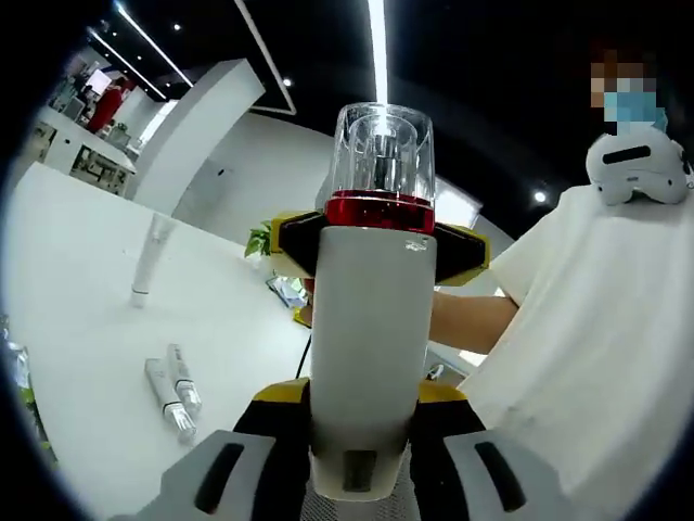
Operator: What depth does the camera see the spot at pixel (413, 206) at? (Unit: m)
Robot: about 0.083 m
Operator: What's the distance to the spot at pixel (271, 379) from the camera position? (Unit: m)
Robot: about 0.428 m
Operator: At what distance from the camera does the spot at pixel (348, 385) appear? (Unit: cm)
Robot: about 7.5 cm
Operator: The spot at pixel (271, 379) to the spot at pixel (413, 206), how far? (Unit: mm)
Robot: about 471 mm
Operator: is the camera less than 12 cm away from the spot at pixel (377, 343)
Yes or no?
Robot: yes
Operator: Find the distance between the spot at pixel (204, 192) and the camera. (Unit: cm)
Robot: about 281.1 cm
